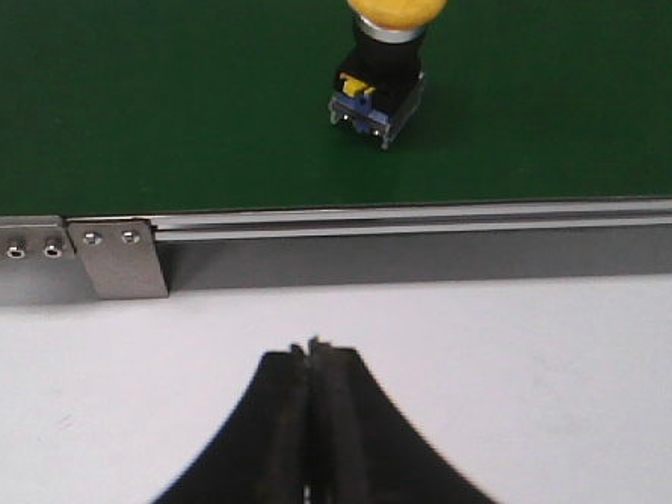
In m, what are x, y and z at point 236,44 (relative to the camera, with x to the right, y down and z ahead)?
(-0.048, -0.100, 0.352)

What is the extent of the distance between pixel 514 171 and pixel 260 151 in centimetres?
11.0

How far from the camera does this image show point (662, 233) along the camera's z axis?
395 mm

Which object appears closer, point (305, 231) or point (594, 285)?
point (305, 231)

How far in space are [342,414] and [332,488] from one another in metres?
0.011

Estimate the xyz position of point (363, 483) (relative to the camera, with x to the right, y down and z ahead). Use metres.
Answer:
(0.003, 0.024, 0.078)

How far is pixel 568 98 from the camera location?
34.4cm

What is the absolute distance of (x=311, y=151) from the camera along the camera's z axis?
32.3 centimetres

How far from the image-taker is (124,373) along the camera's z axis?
0.341 m

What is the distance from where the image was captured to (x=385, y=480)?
7.9 centimetres

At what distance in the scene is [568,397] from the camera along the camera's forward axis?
1.143 ft

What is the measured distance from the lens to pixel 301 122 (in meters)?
0.331

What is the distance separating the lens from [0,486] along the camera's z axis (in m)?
0.313

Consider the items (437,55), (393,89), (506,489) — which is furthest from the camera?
(437,55)

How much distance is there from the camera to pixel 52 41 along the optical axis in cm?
34.6

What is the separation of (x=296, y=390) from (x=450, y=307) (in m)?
0.270

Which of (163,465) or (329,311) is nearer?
(163,465)

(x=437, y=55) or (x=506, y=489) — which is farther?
(x=437, y=55)

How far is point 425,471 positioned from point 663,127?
0.988 feet

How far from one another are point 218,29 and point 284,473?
309 mm

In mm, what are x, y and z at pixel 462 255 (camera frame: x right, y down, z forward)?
(65, 2, 383)

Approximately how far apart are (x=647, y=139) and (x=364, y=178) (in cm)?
12.7

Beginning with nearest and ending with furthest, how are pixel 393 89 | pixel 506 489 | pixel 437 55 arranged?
pixel 393 89 → pixel 506 489 → pixel 437 55
